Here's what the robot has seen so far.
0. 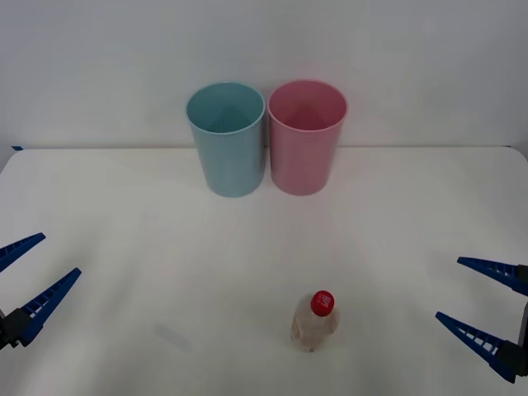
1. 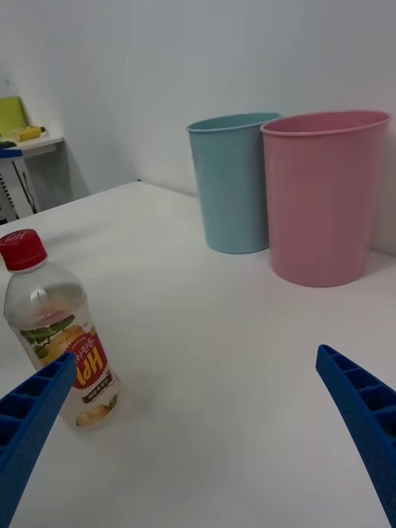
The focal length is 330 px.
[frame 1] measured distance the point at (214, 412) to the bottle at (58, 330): 17.7 cm
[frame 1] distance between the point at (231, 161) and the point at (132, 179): 77.7 cm
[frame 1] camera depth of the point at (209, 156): 53.0 cm
